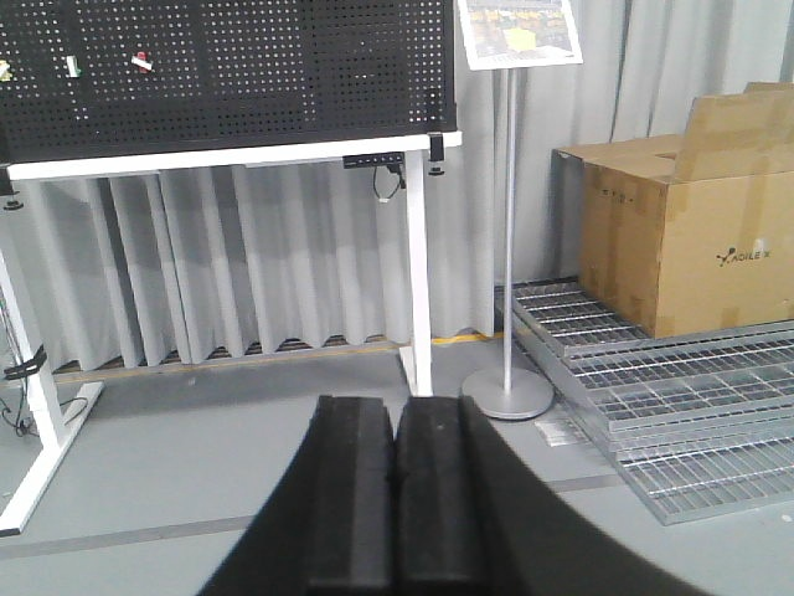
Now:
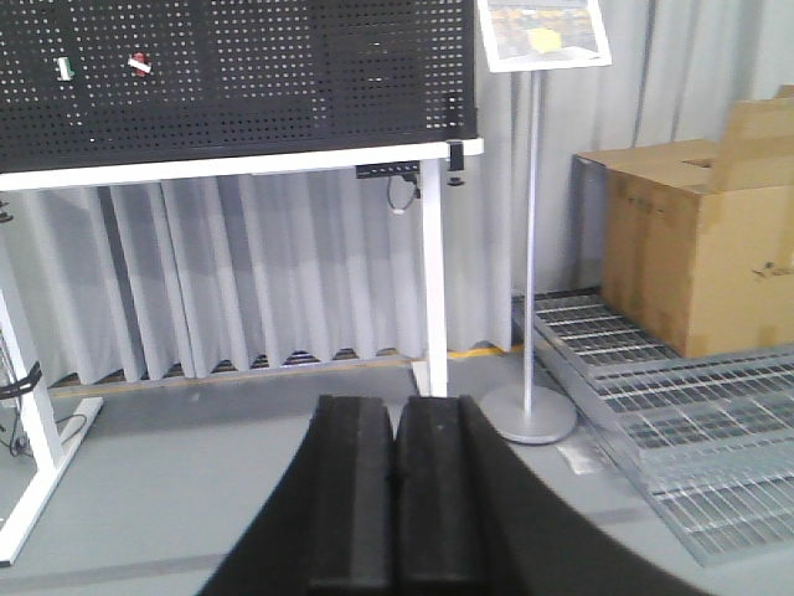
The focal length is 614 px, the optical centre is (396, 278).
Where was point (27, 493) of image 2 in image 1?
[33, 470]
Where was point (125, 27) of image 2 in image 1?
[128, 28]
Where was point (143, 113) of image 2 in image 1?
[144, 108]
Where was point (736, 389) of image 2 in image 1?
[701, 366]
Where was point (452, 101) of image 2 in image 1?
[432, 96]
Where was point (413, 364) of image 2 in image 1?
[400, 349]
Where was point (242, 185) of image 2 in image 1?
[236, 178]
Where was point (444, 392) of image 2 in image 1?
[428, 376]
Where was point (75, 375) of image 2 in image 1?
[75, 362]
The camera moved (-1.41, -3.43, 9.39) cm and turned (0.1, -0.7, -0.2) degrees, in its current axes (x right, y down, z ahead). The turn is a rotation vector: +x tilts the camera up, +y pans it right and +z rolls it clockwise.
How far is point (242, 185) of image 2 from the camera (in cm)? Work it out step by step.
Match in image 1: (236, 178)
Lens distortion: small
Without the rotation = (236, 178) rotated by (-0.1, 0.7, 0.2) degrees = (244, 179)
Disparity in y = 179 - 185 = -6 px, too small to triangulate
Estimated depth ≈ 186.4 cm
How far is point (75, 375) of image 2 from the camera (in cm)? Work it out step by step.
Match in image 1: (75, 362)
Lens distortion: small
Without the rotation = (75, 362) rotated by (-0.1, 0.7, 0.2) degrees = (84, 361)
Disparity in y = 361 - 375 = -14 px
Pixels from centre = 361 - 278 = 83 px
Depth = (focal length · move down - pixels from centre · move ahead) / disparity = (614 · (-3.43) - 83 · 9.39) / (-14) = (-2106.02 - 779.37) / (-14) = -2885.39 / (-14) = 206.1 cm
